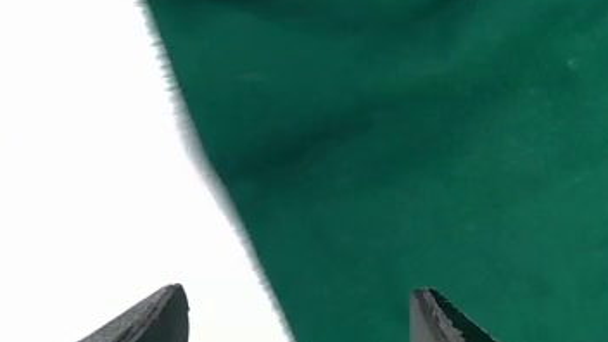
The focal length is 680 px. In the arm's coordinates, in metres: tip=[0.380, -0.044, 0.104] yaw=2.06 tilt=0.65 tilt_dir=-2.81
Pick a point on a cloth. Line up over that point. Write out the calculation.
Cloth: pixel (574, 104)
Where the gripper would land: (282, 212)
Offset right in the picture ≈ 0.100 m
Offset up in the picture ≈ 0.036 m
Picture right, in the arm's axes = (cos(yaw), sin(yaw)) = (cos(2.06), sin(2.06)) = (-0.470, 0.883)
Picture up, in the arm's axes = (-sin(yaw), cos(yaw)) = (-0.883, -0.470)
Move = offset right * picture right + offset up * picture up = 0.100 * (-0.470, 0.883) + 0.036 * (-0.883, -0.470) = (-0.079, 0.071) m
Target = tip + move = (0.380, -0.044) + (-0.079, 0.071) = (0.301, 0.027) m
Length of the move = sqrt((-0.079)^2 + 0.071^2) = 0.106 m
Lined up before moving (within 0.02 m)? 0.106 >= 0.02, so no
